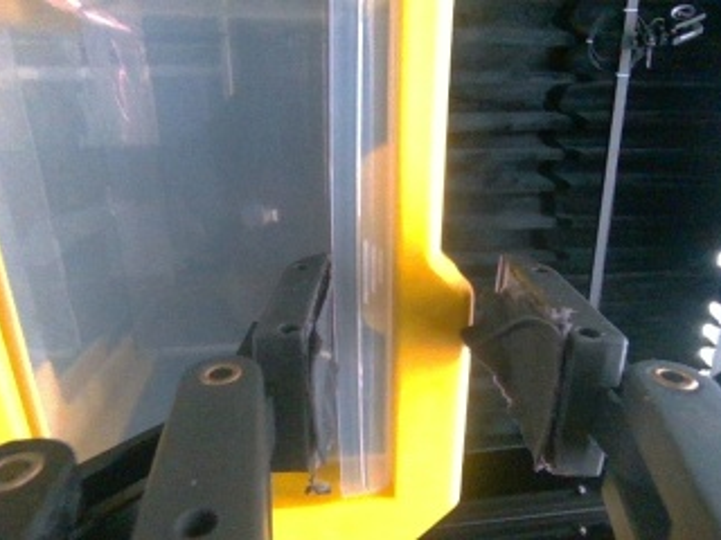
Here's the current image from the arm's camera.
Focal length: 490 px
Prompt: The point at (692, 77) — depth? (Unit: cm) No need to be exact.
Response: 203 centimetres

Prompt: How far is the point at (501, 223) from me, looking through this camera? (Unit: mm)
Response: 2119 millimetres

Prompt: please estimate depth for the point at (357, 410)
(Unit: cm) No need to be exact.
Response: 10 centimetres

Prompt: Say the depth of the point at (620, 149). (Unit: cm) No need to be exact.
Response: 210 centimetres

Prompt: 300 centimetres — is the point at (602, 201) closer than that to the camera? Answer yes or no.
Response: yes

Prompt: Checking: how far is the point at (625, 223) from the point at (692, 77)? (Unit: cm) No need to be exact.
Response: 66 centimetres

